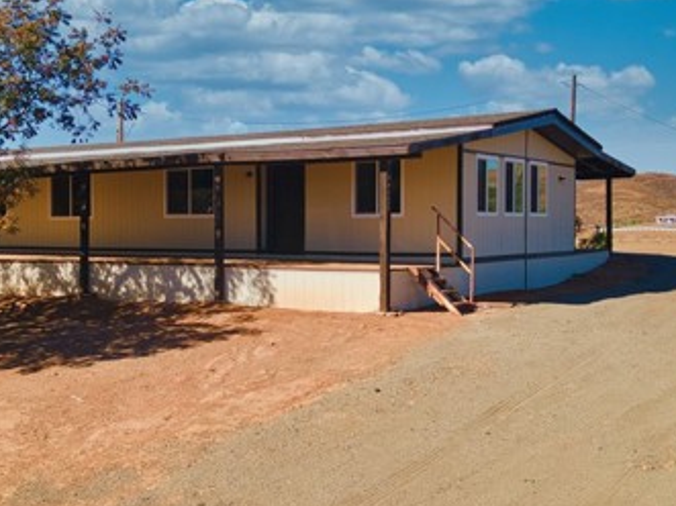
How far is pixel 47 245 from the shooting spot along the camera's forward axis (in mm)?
23505

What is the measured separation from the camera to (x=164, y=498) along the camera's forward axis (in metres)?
7.29

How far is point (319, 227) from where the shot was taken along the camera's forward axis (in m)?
19.7

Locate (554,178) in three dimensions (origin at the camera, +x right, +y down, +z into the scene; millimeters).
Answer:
(4754, -1650, 21995)

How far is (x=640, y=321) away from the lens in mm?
14378

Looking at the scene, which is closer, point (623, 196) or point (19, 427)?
point (19, 427)

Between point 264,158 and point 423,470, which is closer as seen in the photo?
point 423,470

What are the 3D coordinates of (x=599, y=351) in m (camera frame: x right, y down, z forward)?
(3.12, 1.19, 12.02)

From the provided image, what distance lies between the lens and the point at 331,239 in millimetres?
19526

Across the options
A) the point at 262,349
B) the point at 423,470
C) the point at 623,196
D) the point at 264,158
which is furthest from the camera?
the point at 623,196

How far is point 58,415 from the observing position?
10.4 meters

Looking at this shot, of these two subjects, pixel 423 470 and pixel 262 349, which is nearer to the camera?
pixel 423 470

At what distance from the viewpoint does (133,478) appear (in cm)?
792

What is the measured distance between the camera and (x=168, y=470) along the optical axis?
8069mm

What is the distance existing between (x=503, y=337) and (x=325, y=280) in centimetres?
378

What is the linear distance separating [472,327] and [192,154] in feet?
21.0

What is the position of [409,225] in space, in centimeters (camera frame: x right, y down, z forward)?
(132, -52, 1833)

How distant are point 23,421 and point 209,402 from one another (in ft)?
6.62

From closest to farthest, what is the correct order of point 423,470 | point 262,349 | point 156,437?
point 423,470 → point 156,437 → point 262,349

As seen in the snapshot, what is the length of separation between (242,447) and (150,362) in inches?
180

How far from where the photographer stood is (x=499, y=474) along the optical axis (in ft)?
24.4

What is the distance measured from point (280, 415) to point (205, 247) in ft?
37.9

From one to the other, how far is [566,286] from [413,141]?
6285mm
